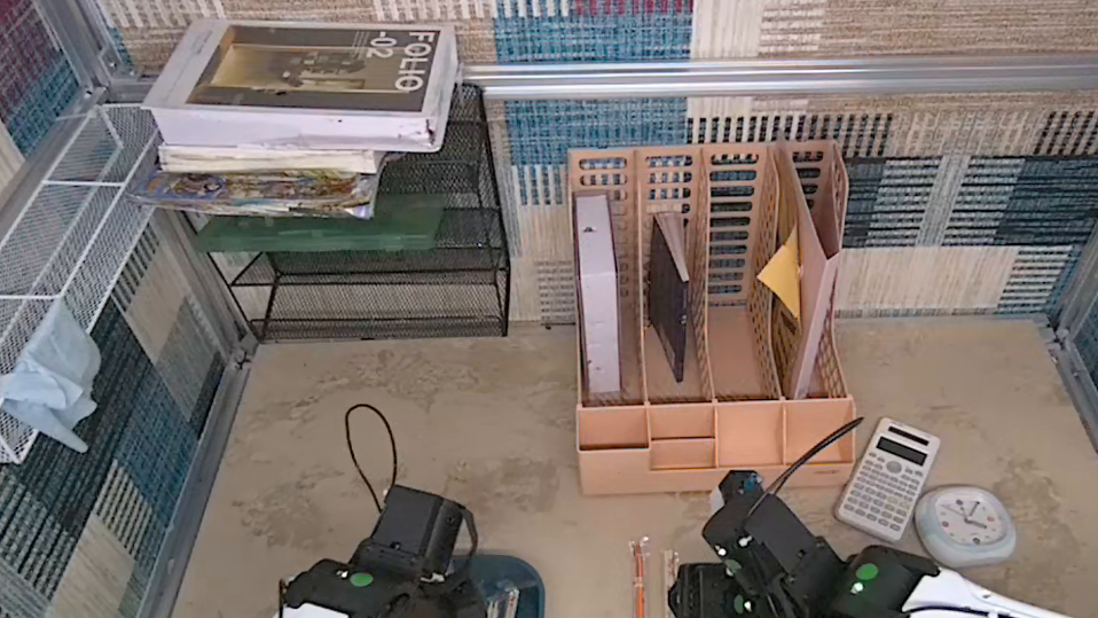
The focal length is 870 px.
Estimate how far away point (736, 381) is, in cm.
117.5
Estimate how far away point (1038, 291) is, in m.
1.25
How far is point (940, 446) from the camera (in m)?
1.09
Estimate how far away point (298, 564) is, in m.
1.01
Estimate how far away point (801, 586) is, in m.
0.64
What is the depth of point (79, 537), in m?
0.92
